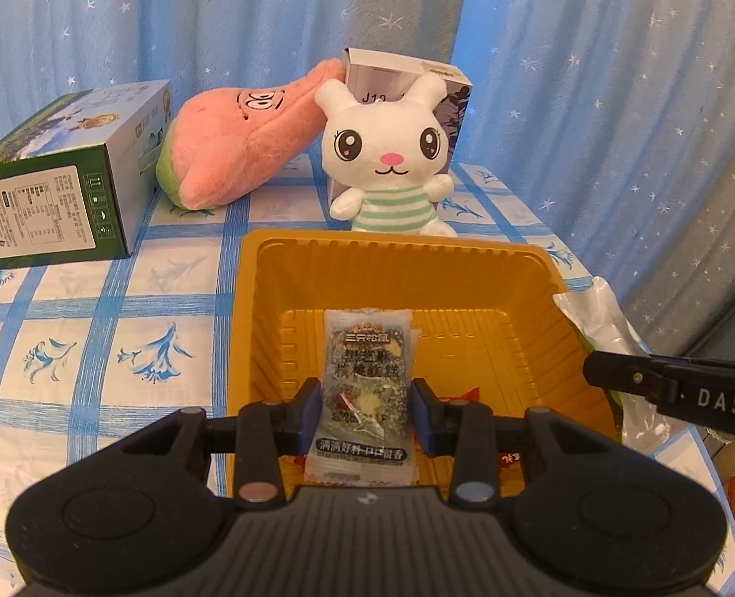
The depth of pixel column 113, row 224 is 0.288 meters.
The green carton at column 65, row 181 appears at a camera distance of 0.240 meters.
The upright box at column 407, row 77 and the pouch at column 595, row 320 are 0.290 meters apart.
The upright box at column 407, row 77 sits 0.325 meters from the camera.
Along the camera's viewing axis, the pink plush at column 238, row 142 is 0.336 meters out.
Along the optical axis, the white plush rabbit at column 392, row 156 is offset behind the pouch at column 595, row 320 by 0.128 meters.
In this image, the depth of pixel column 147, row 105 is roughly 0.332 meters.
